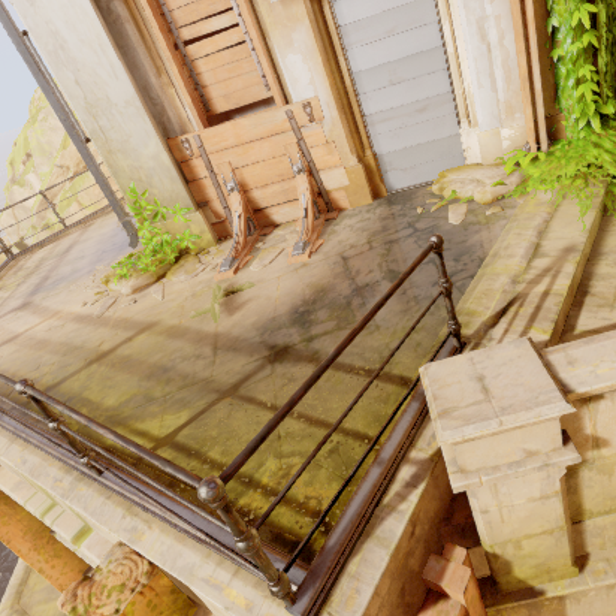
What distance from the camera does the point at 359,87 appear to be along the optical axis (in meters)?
6.08

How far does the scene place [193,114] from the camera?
658cm

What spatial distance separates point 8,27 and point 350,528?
725 cm

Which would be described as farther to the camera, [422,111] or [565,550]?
[422,111]

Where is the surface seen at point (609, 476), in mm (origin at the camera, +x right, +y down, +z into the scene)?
(1705, 947, 2581)

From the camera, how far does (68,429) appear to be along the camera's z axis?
3.40 meters

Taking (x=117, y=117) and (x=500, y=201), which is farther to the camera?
(x=117, y=117)

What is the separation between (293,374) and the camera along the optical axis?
398 centimetres

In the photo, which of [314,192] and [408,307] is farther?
[314,192]

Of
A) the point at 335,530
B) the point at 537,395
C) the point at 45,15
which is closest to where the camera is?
the point at 537,395

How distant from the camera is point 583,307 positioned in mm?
3696

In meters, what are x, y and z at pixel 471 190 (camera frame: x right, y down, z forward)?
(2.03, -1.46, 5.65)

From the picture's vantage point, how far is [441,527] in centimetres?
312

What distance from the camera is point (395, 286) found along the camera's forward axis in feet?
8.96

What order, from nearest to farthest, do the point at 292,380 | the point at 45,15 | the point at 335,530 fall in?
the point at 335,530, the point at 292,380, the point at 45,15

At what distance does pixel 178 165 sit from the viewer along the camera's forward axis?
7060mm

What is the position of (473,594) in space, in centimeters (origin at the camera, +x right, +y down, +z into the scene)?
(94, 160, 268)

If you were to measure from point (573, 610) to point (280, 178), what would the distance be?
5755mm

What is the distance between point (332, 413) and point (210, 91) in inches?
197

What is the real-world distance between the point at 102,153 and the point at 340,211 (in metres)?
3.41

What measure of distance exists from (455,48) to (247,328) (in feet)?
13.8

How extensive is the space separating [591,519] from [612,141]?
4.41 metres

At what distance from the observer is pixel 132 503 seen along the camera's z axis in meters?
3.47
